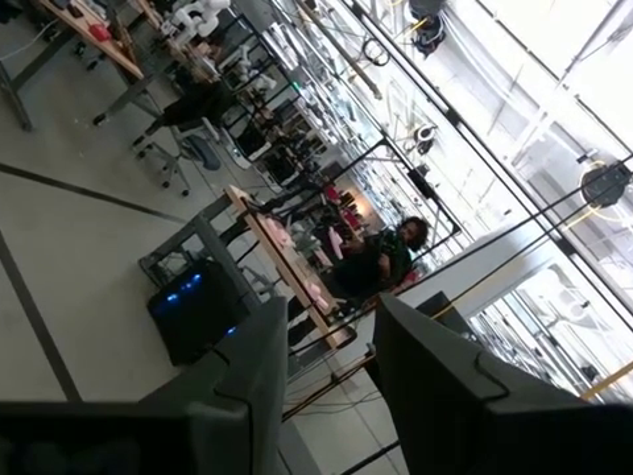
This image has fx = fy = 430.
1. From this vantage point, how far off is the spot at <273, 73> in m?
approx. 4.33 meters
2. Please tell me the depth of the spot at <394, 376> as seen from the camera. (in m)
approx. 0.09 meters
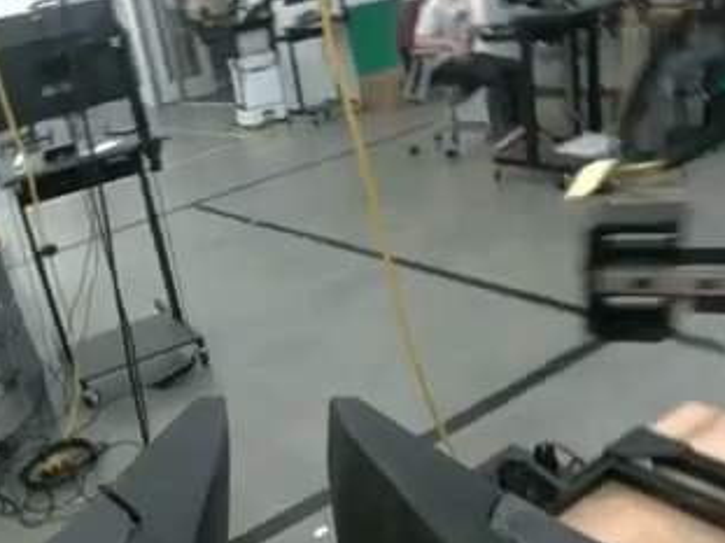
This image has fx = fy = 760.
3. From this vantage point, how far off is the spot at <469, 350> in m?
approx. 3.07 meters
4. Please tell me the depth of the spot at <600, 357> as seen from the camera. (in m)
approx. 2.94 meters
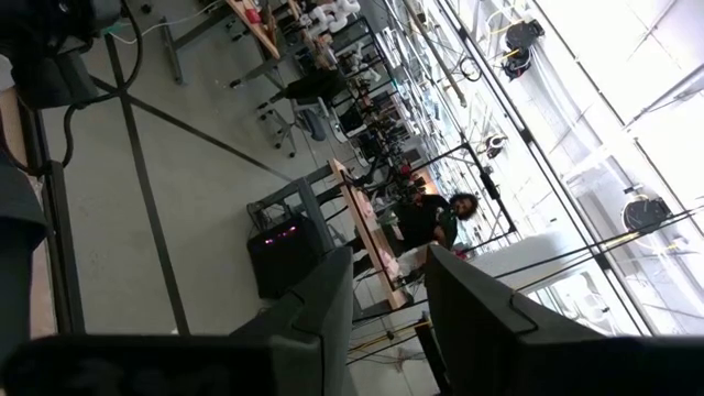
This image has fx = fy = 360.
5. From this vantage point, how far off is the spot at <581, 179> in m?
approx. 3.70 meters
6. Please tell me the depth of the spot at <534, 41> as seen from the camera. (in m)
approx. 3.59 meters
